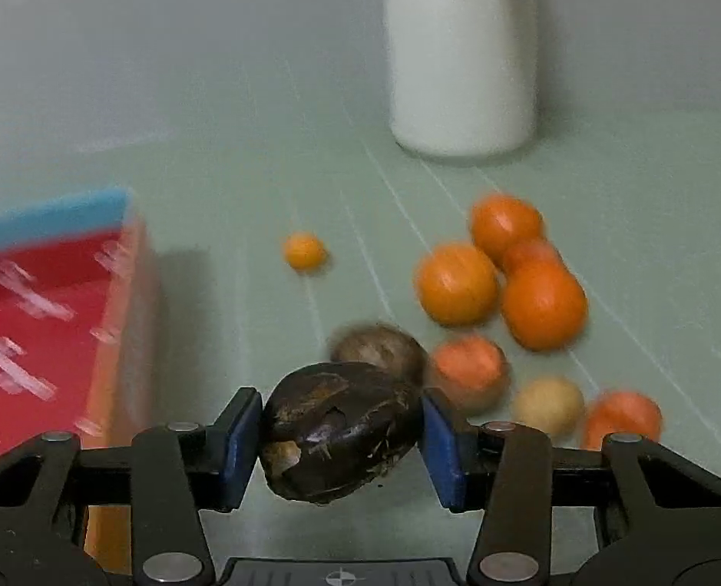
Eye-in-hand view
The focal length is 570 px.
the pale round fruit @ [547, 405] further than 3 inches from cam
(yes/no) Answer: Yes.
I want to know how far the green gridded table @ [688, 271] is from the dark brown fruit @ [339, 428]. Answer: 27.4 centimeters.
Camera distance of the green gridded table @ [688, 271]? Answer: 30.4 centimeters.
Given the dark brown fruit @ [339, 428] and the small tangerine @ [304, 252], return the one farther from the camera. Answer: The small tangerine.
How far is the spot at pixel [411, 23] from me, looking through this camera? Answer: 41.2 centimeters.
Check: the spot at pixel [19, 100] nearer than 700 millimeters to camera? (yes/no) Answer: Yes.
